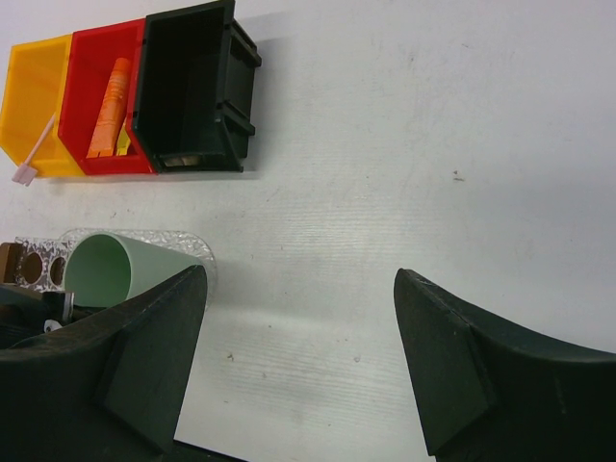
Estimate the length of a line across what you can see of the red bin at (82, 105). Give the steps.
True size ≈ 18.3 cm
Edges: (98, 28), (107, 174)
Size in pixels = √((107 − 98)² + (174 − 28)²) = 146 px
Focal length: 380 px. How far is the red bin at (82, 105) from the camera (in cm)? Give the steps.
Depth = focal length × true size ÷ size in pixels = 380 × 18.3 ÷ 146 = 47.6 cm
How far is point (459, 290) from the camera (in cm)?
35.9
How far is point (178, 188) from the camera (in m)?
0.492
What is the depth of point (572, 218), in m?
0.334
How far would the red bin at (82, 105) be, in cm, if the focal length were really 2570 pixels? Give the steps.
Depth = focal length × true size ÷ size in pixels = 2570 × 18.3 ÷ 146 = 322.1 cm
